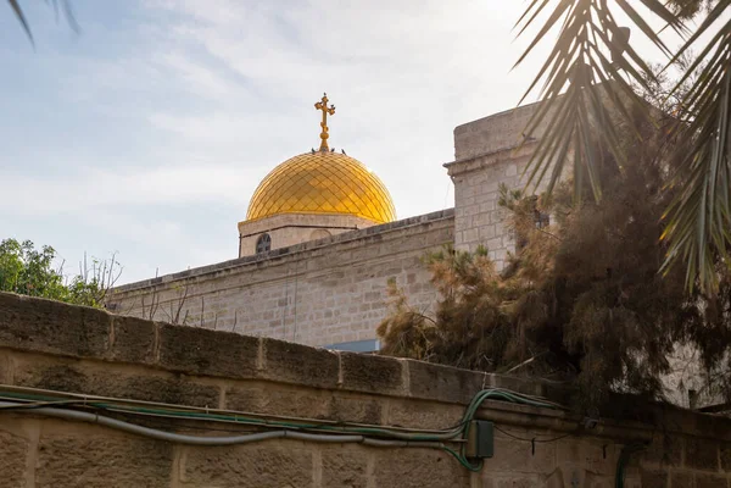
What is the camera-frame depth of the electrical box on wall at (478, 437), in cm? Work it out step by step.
Edge pixels: (479, 419), (479, 459)
Real size parallel to the image plane ≈ 18.7 cm
Size in pixels = 459 − 419 = 40 px
Focal length ≈ 950 px
Depth = focal length × real size ÷ size in pixels = 950 × 18.7 ÷ 40 = 444.1 cm
